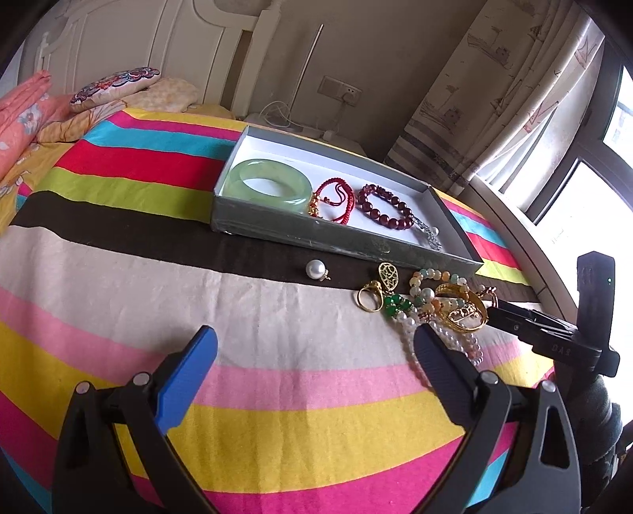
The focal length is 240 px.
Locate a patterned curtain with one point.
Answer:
[499, 99]

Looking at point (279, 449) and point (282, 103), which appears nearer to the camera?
point (279, 449)

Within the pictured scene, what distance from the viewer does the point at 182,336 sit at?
0.112 meters

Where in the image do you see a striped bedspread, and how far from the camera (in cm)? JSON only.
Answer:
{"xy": [277, 415], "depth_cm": 10.3}

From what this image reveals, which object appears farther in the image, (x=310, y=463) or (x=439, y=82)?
(x=439, y=82)

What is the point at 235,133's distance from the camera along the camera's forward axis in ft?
1.002

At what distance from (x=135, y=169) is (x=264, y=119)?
785 millimetres

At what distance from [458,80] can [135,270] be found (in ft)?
3.153

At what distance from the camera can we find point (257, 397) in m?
0.106

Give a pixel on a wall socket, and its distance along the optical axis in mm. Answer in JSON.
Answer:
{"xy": [341, 92], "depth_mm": 847}

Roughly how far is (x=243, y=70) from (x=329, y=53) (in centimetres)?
34.8

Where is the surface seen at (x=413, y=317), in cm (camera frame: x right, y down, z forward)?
(7.6, 4.4, 17.3)

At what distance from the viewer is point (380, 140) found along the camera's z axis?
3.334 feet

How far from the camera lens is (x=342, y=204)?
25.6cm

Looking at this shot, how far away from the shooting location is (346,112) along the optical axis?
91.6cm

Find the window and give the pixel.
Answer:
(594, 198)

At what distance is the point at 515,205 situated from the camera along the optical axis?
26.92 inches

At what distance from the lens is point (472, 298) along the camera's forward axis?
0.644 ft

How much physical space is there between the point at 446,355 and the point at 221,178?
18.0cm

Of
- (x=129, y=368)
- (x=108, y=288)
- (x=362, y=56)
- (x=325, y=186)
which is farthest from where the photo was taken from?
(x=362, y=56)

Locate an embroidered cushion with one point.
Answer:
[115,83]

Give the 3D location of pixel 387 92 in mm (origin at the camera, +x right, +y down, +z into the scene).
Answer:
(312, -730, 843)
